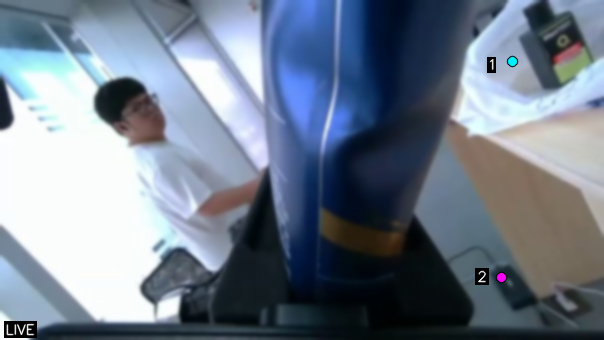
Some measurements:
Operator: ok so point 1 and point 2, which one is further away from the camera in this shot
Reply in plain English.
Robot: Point 2 is the more distant one.
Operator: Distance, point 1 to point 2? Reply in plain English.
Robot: Close to 44.4 in.
